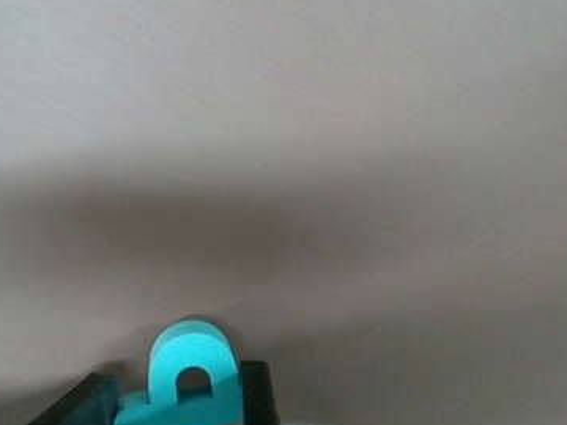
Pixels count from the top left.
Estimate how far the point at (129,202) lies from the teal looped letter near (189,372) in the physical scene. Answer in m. ~0.046 m
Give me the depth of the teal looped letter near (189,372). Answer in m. ~0.158 m
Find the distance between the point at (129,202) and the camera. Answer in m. ~0.158 m
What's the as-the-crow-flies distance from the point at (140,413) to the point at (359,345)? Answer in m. ~0.065 m
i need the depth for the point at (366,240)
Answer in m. ~0.177 m
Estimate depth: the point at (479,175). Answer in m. ~0.184 m
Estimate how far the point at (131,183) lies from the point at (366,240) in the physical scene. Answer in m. ~0.068 m
